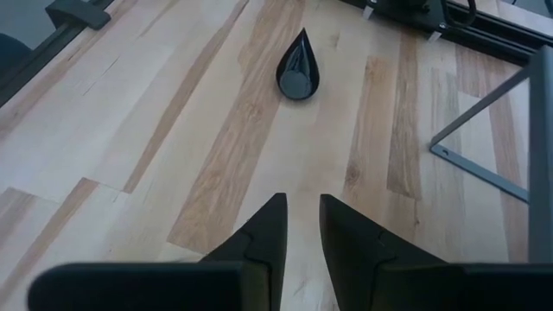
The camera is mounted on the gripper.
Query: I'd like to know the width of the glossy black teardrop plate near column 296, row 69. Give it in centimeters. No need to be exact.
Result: Best guess: 5cm.
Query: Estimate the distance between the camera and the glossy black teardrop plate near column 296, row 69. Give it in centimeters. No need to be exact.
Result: It's about 32cm away.
